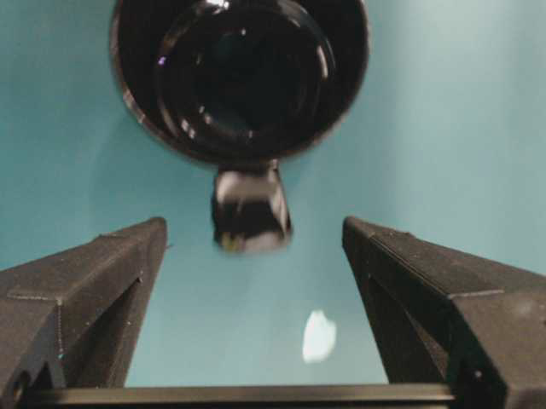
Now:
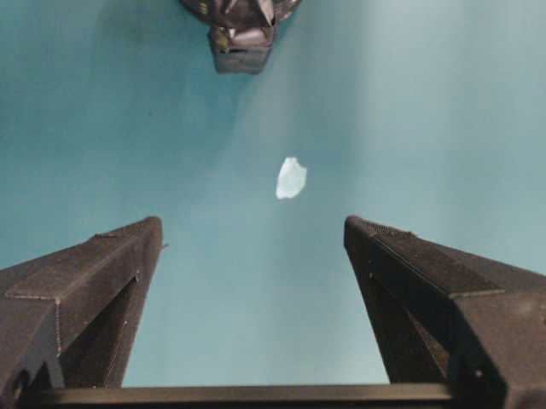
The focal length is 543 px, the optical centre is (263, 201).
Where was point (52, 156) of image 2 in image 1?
hidden
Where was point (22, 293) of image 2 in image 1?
on the gripper
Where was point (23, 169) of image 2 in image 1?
hidden
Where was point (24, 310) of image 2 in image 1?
on the gripper
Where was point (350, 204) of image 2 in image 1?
hidden
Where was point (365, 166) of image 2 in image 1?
hidden
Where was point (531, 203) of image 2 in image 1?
out of view
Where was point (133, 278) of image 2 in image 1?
on the gripper
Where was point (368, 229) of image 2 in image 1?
on the gripper
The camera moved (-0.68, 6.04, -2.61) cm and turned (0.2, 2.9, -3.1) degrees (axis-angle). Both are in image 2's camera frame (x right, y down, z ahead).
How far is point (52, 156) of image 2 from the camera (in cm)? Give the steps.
Same point in image 1: hidden, so can't triangulate
Depth ≈ 23.7 cm
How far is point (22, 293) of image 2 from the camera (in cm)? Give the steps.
Same point in image 1: it moves with the camera, so can't triangulate
Depth ≈ 9.5 cm
